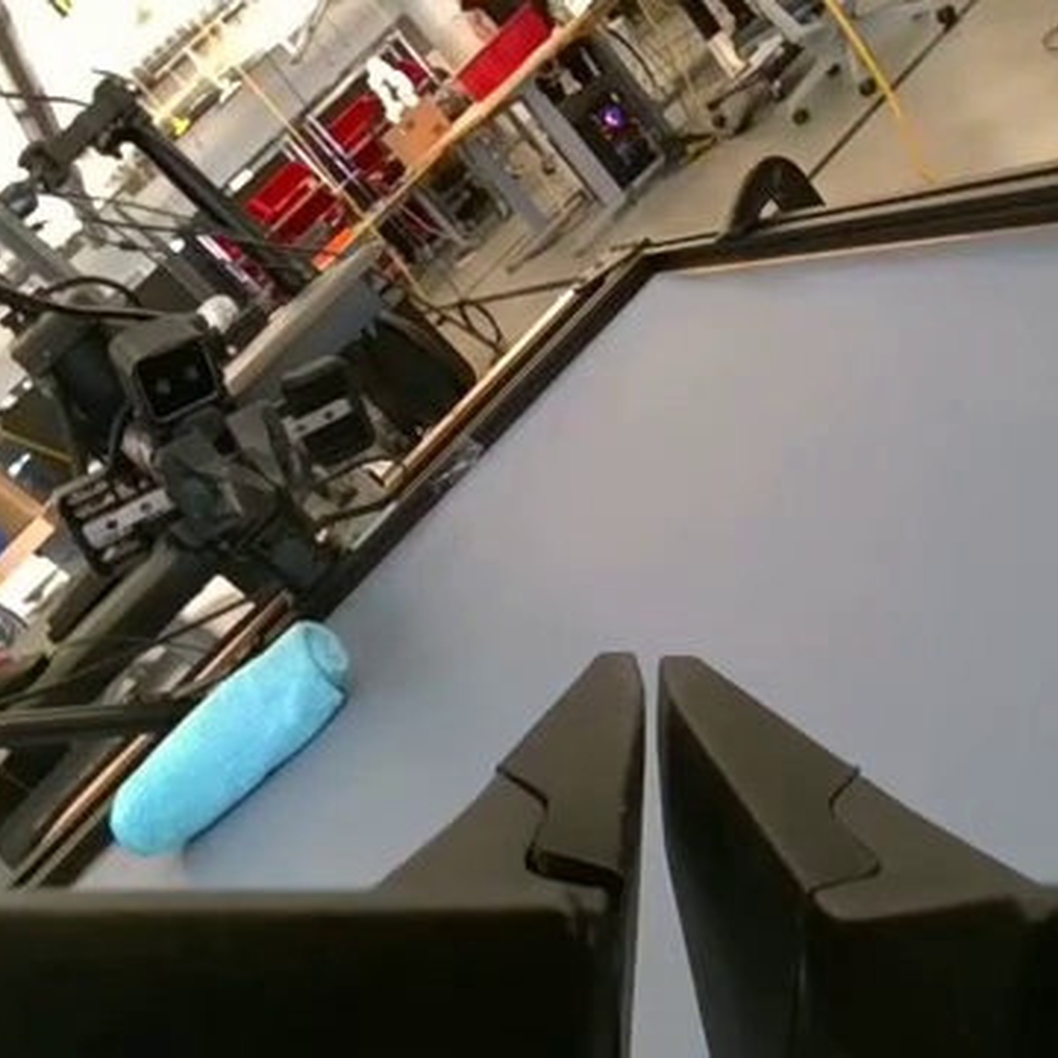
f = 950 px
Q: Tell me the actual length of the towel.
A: 18.6 cm
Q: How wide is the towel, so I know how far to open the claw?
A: 6.3 cm
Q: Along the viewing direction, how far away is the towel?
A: 59.7 cm
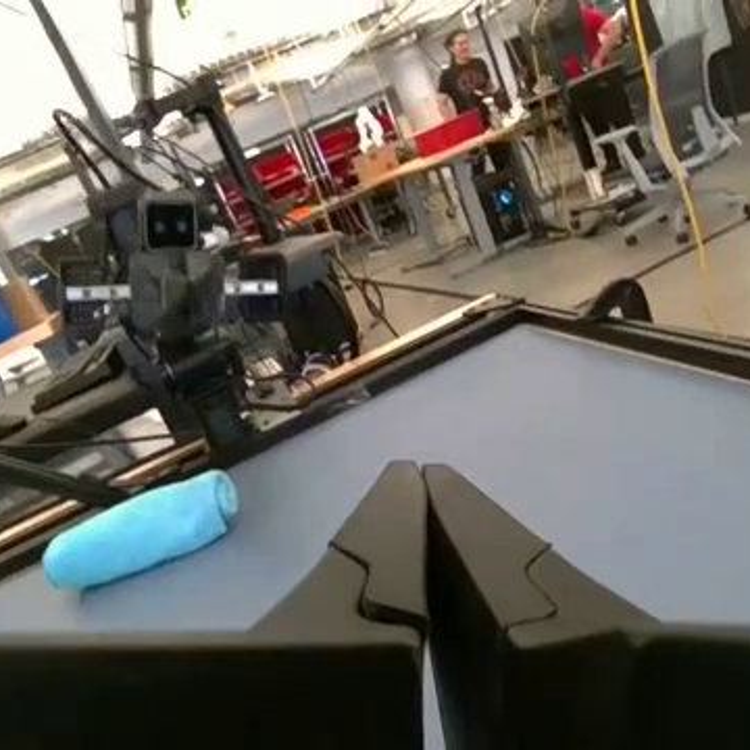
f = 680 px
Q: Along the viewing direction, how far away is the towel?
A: 60.4 cm
